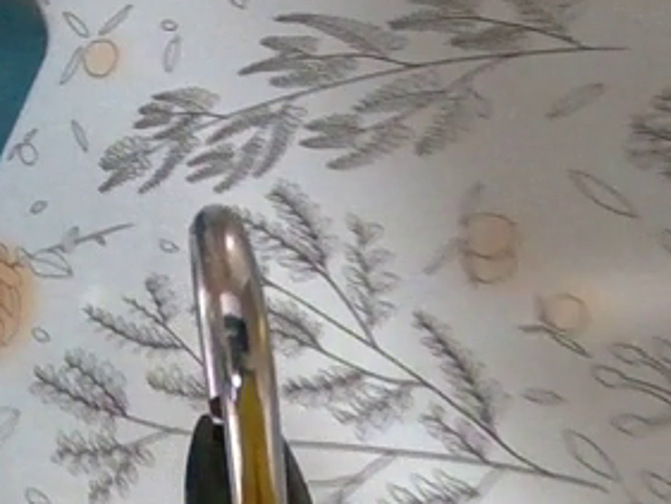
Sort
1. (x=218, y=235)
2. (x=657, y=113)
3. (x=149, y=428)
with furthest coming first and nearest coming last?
(x=149, y=428), (x=657, y=113), (x=218, y=235)

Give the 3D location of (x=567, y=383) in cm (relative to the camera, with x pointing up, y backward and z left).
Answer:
(-2.4, -17.4, -4.2)

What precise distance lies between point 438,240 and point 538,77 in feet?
0.119

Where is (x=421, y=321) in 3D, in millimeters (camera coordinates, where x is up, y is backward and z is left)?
(-14, -184, -16)

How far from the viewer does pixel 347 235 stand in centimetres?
19.1

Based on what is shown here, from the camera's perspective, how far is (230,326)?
0.087 meters

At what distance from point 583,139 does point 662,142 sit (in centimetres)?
1.4

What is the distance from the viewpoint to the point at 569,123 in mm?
180

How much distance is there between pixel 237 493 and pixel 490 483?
3.82 inches

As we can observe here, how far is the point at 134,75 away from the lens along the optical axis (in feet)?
0.693

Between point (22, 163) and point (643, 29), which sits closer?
point (643, 29)

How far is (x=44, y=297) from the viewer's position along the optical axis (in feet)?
0.691

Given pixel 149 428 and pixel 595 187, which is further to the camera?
pixel 149 428

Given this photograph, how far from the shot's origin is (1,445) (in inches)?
8.24

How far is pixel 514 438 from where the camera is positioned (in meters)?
0.175

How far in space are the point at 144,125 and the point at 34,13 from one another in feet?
0.132

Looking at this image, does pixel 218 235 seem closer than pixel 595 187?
Yes

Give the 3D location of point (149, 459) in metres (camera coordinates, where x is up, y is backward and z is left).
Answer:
(-0.045, -0.197, 0.040)

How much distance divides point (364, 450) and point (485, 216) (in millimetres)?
51

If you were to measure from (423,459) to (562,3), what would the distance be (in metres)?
0.091

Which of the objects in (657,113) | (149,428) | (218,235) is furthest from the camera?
(149,428)

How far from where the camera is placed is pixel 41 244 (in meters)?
0.213

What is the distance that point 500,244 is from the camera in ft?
0.594
